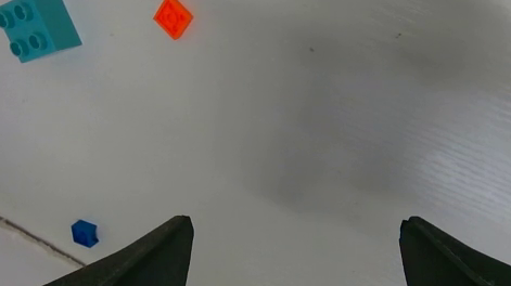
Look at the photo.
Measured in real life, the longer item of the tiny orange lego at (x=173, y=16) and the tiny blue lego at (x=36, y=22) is the tiny blue lego.
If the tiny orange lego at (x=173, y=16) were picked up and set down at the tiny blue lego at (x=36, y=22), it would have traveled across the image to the left.
